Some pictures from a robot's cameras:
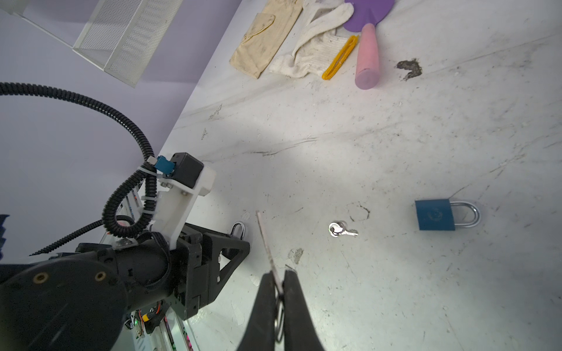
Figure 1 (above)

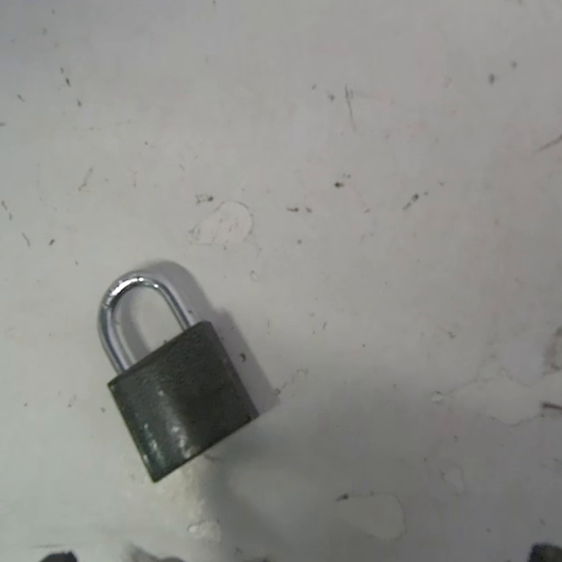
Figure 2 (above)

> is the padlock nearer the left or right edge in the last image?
left
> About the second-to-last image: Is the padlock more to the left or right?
right
